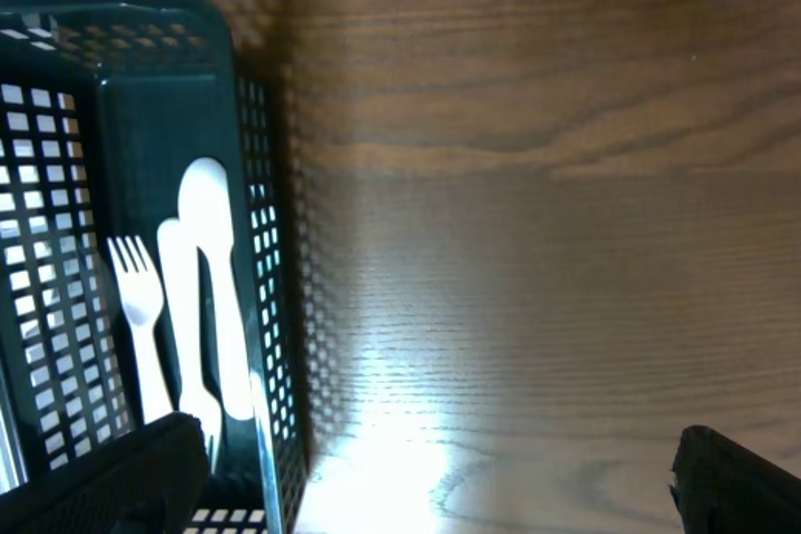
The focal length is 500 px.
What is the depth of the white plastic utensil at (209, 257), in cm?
30.0
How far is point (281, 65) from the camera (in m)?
0.276
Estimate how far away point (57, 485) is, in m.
0.068
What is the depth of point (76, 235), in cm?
26.7
